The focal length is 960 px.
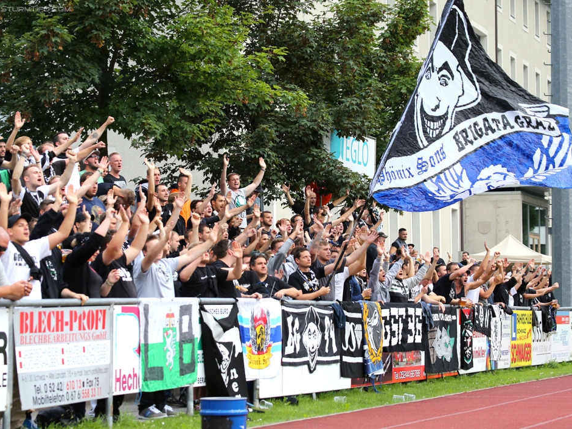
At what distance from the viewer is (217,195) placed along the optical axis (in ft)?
50.2

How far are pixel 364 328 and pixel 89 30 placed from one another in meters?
6.54

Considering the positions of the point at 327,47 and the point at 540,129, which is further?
the point at 327,47

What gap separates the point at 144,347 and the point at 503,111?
5966 millimetres

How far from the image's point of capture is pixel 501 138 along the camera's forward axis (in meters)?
13.0

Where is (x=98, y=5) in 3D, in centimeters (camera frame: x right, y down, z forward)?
(-301, -335, 1533)

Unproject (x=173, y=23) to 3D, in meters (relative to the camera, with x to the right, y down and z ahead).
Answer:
(-1.97, -3.34, 16.73)

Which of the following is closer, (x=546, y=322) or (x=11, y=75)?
(x=11, y=75)

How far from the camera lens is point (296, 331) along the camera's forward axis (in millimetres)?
13172

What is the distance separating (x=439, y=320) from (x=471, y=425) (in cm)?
579

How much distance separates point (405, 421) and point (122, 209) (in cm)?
444

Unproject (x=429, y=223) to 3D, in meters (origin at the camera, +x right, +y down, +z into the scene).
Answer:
(6.28, 0.37, 41.95)

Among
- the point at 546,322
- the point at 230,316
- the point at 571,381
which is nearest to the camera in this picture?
the point at 230,316

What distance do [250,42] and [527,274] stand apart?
883 cm

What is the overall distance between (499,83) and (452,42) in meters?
0.89

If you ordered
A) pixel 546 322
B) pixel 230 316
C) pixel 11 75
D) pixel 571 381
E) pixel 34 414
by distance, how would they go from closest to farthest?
pixel 34 414, pixel 230 316, pixel 11 75, pixel 571 381, pixel 546 322

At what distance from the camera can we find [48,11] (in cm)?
1577

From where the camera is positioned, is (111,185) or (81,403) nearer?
(81,403)

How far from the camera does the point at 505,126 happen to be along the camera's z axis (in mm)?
12982

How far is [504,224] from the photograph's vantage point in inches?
1941

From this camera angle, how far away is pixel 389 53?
2551 centimetres

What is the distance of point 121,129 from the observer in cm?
1657

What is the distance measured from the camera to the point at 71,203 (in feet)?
31.2
